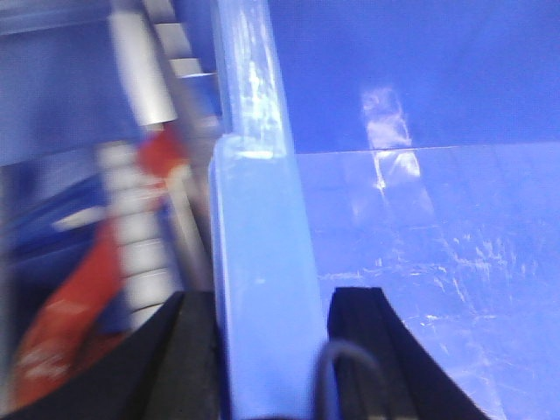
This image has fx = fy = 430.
[request] Estimate the distance that separates the point at (473, 297) and the point at (233, 297). Use inches. Leave out the unit.
[reply] 9.4
[request] In terms of distance from the camera, does the point at (473, 297) exceed the point at (185, 341)? (Y/N)
[reply] Y.
[request] Tell me the distance between the point at (185, 341) and the point at (516, 319). Use inches. Leave out the unit.
[reply] 10.6
[request] Please tell me the depth of the point at (323, 325) as seen from the camera. Use inches. Leave out the unit.
[reply] 3.7
